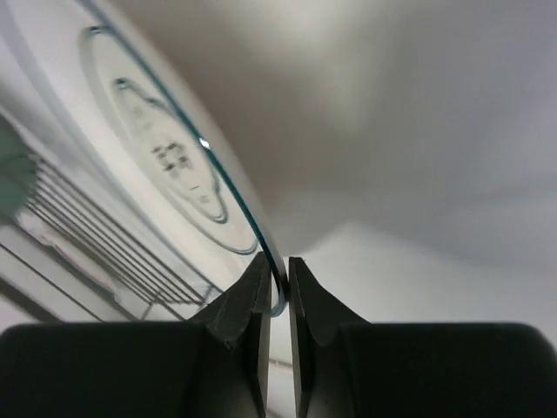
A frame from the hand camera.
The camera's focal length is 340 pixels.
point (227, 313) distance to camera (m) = 0.082
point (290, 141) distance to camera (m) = 0.155
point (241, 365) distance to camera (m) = 0.061
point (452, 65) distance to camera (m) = 0.101
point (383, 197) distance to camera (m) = 0.151
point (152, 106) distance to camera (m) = 0.172
